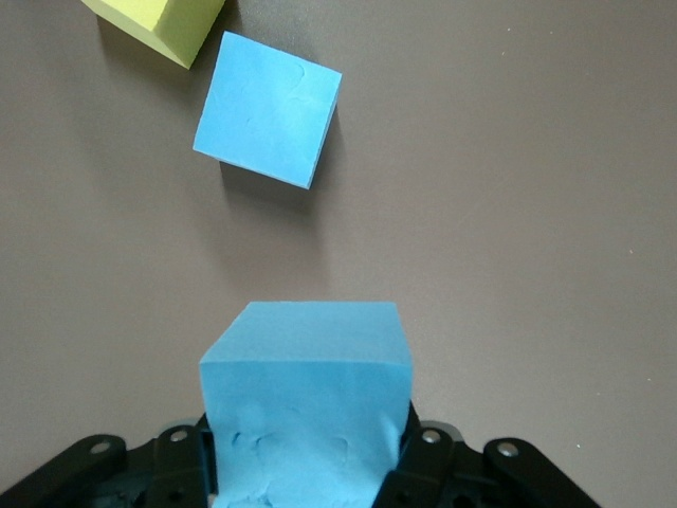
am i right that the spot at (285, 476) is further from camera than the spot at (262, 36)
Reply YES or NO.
NO.
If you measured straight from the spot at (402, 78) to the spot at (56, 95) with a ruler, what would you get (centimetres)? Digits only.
21.6
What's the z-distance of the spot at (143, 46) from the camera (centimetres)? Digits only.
25.0
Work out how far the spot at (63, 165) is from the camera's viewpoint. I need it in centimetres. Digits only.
25.6
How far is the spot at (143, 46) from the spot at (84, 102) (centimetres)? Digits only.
5.1
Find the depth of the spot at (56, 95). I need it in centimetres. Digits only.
25.0
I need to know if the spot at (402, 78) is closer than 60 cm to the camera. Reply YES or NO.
YES.
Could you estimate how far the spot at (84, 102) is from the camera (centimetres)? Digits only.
25.2
